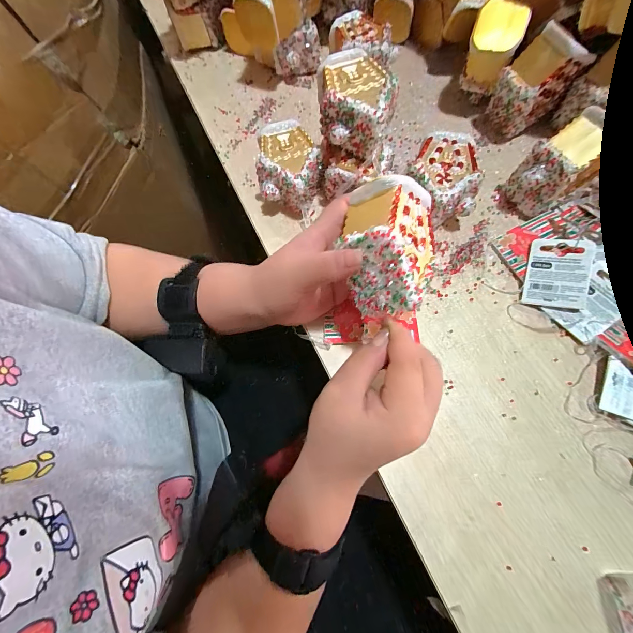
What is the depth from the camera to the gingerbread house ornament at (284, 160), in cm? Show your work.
Opposite edges: (295, 121), (295, 213)
True size across the line of sight ≈ 9.4 cm
Size in the image = 213 - 121 = 92 px
Focal length ≈ 300 px
Depth = focal length * true size / size in the image = 300 * 9.4 / 92 = 30.7 cm
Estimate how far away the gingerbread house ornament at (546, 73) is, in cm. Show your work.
Opposite edges: (572, 35), (487, 132)
True size across the line of sight ≈ 12.9 cm
Size in the image = sqrt((572 - 487)^2 + (132 - 35)^2) = 129 px
Depth = focal length * true size / size in the image = 300 * 12.9 / 129 = 30.0 cm
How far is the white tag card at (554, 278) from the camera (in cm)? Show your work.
Opposite edges: (525, 273), (591, 273)
True size across the line of sight ≈ 5.8 cm
Size in the image = 591 - 525 = 66 px
Depth = focal length * true size / size in the image = 300 * 5.8 / 66 = 26.4 cm
